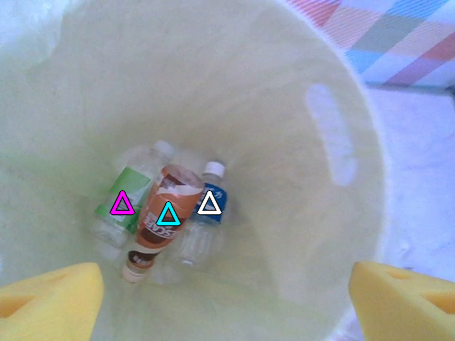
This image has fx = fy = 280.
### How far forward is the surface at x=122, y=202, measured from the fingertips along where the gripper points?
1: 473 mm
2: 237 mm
2

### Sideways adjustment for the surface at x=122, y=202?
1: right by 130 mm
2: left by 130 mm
2

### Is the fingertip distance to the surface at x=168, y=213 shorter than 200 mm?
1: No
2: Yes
1

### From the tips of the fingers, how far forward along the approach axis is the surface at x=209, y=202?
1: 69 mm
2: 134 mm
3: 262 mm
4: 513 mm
3

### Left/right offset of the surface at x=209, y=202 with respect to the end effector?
left by 20 mm

